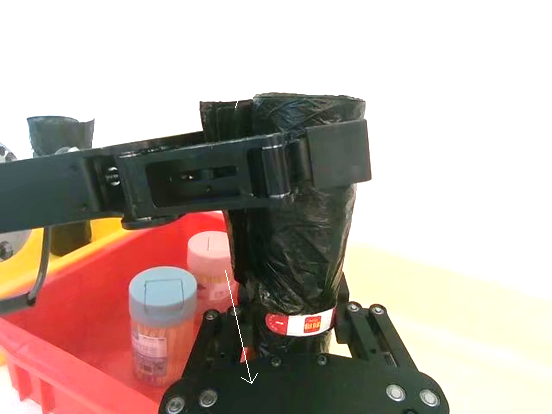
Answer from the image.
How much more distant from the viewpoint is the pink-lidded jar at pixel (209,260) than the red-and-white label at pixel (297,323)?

0.175 meters

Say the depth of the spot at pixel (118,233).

0.343 meters

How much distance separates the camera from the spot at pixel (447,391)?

0.308 meters

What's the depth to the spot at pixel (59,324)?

0.280 meters

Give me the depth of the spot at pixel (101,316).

0.322 meters

